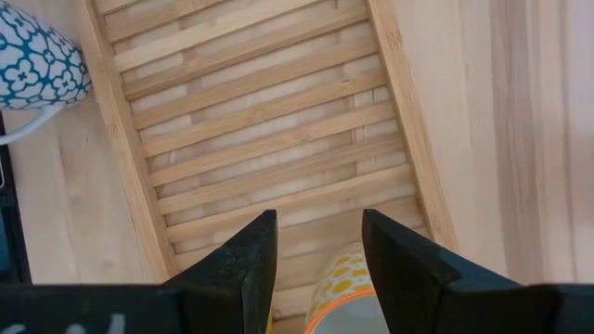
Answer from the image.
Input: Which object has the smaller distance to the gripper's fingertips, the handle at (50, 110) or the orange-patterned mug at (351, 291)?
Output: the orange-patterned mug
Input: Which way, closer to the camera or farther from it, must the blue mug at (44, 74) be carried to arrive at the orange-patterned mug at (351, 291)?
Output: closer
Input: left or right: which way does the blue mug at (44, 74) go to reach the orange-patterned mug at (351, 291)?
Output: right
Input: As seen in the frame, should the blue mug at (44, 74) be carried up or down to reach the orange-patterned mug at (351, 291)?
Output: down
